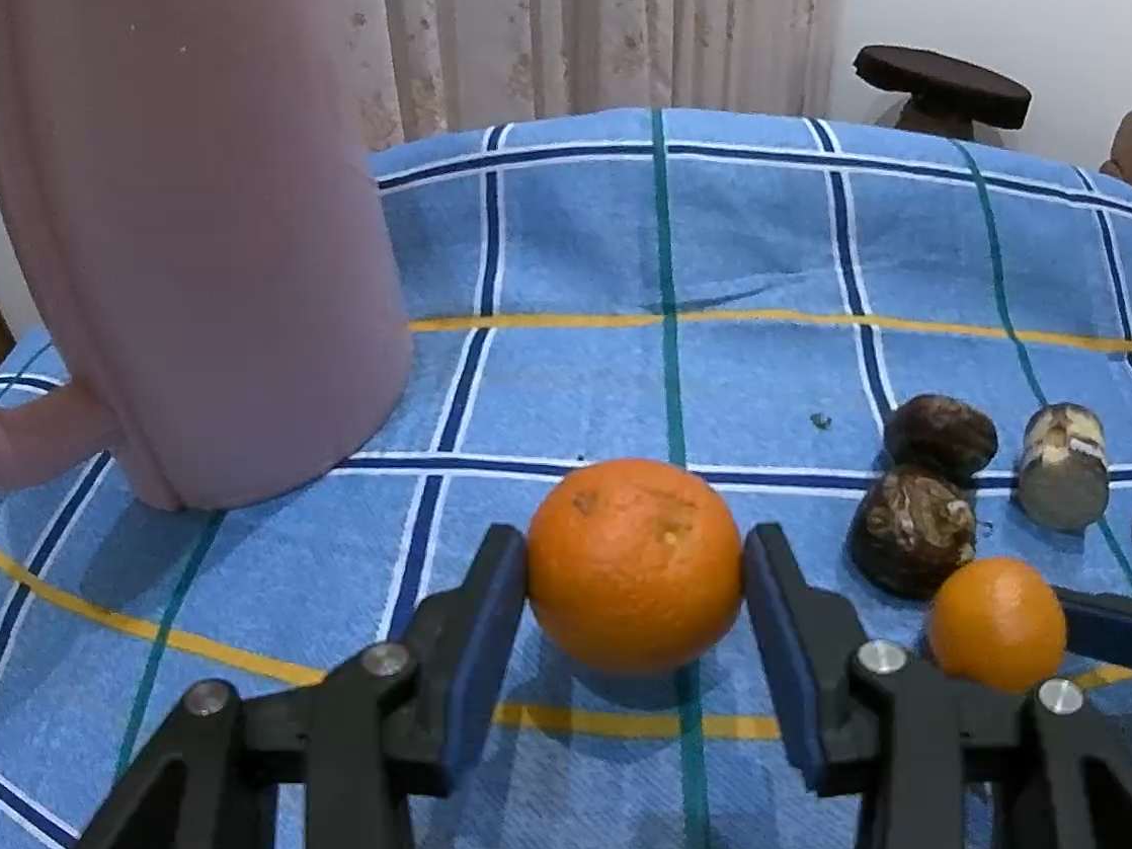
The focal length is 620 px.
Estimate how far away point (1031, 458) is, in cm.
17.1
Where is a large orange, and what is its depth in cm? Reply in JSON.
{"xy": [632, 543], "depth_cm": 11.0}
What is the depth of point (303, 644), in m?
0.140
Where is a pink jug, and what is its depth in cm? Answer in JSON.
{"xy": [171, 297], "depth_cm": 13.1}
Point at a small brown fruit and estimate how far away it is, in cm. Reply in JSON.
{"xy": [913, 525], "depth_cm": 15.2}
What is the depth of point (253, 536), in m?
0.166
